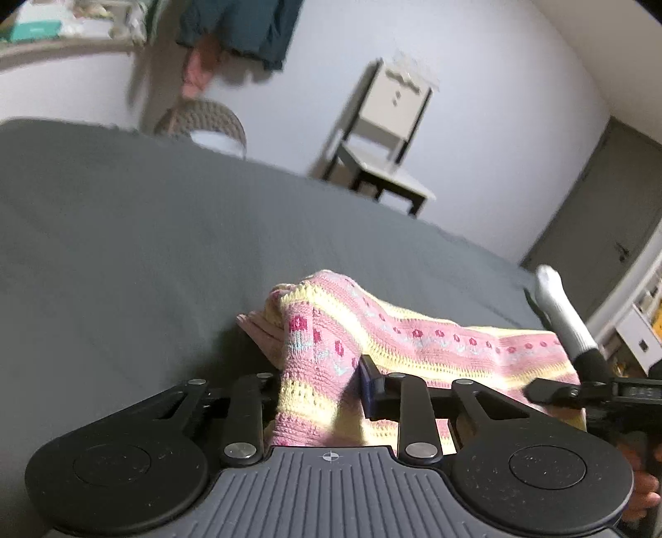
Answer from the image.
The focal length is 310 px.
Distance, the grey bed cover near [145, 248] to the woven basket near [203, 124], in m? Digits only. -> 1.377
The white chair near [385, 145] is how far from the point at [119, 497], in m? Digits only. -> 1.768
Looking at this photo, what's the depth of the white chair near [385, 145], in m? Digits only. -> 1.561
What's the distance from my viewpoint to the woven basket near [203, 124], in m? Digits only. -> 1.266
